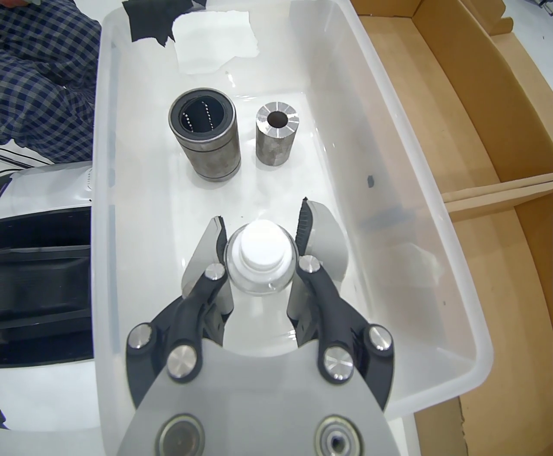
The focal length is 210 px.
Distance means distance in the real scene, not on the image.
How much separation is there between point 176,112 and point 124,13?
0.289 feet

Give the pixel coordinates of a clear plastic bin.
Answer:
(388,172)

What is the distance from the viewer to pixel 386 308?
0.169 m

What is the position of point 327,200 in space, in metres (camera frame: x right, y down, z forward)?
(0.062, -0.018, 0.217)

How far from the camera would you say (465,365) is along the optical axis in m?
0.099

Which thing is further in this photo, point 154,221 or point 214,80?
point 214,80

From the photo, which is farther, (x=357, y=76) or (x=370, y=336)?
(x=357, y=76)

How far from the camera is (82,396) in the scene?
34.0cm

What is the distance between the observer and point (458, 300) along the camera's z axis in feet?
0.344

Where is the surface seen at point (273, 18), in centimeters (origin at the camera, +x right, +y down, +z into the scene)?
(0.5, -17.3, 17.1)

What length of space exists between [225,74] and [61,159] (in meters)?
0.511

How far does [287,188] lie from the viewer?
21.8 centimetres

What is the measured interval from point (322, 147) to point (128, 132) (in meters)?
0.184

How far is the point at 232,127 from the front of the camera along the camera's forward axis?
15.6 cm

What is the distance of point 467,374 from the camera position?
0.311 ft

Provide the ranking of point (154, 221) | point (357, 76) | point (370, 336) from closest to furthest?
point (370, 336), point (357, 76), point (154, 221)

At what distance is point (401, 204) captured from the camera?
0.136 metres

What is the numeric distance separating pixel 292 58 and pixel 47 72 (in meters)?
0.562
